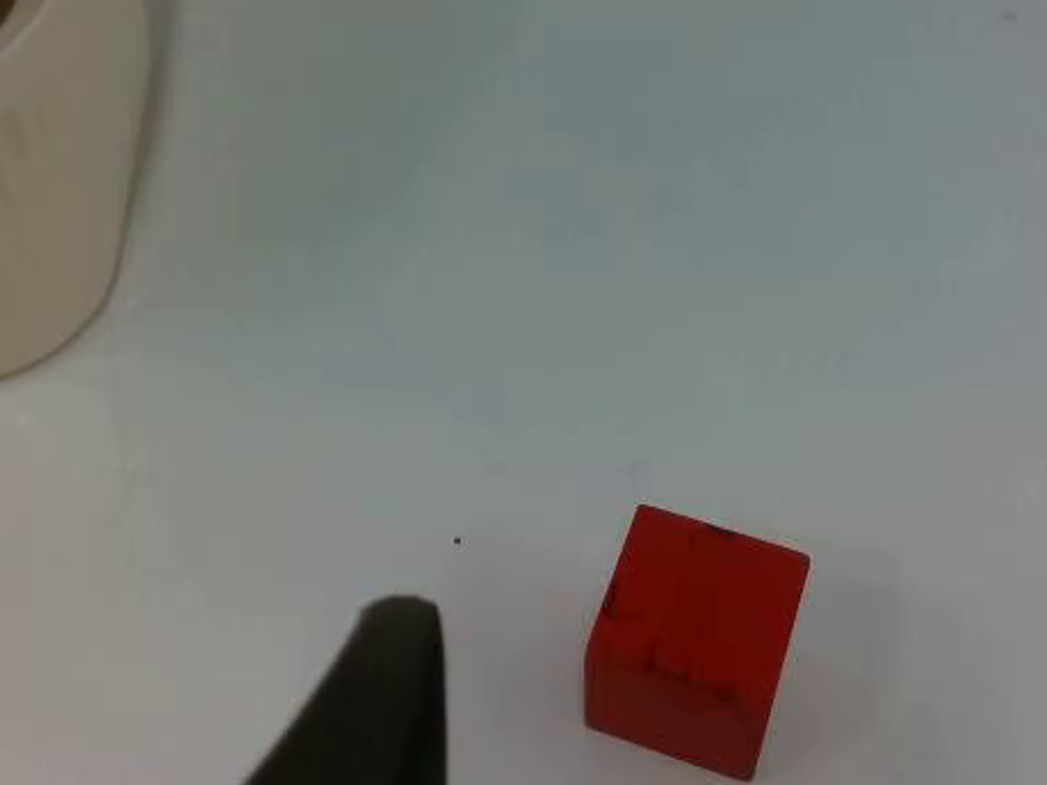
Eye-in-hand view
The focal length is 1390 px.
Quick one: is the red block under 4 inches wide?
yep
